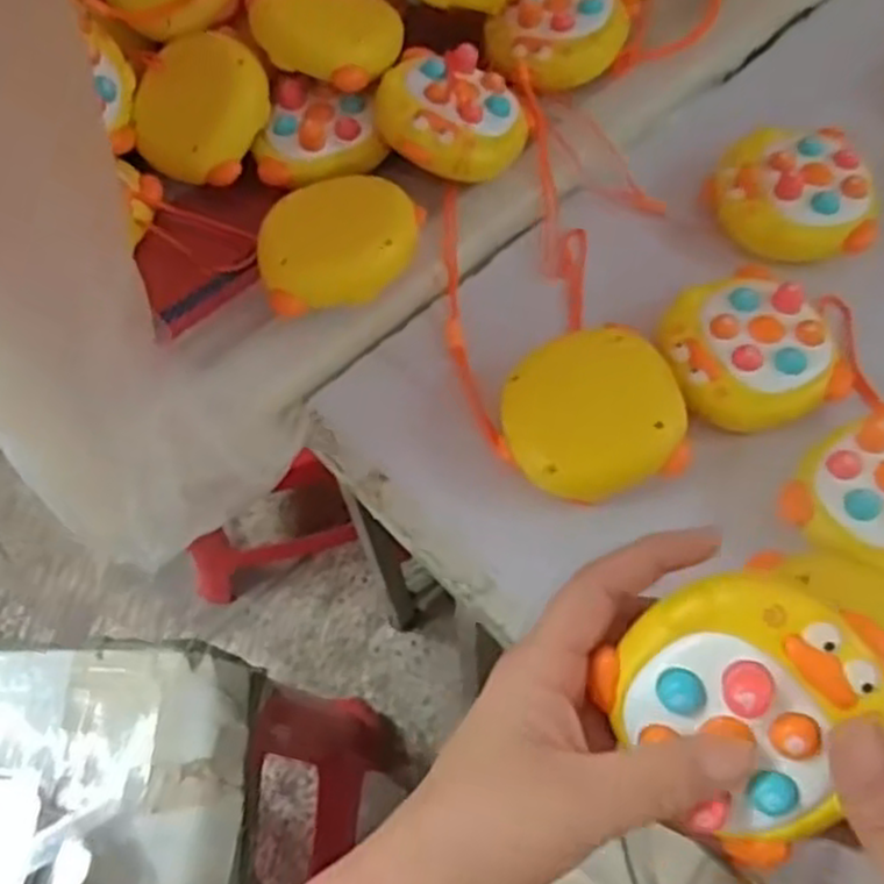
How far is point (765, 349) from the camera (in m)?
0.43
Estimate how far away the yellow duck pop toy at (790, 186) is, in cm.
50.3
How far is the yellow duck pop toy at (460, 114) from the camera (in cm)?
50.1
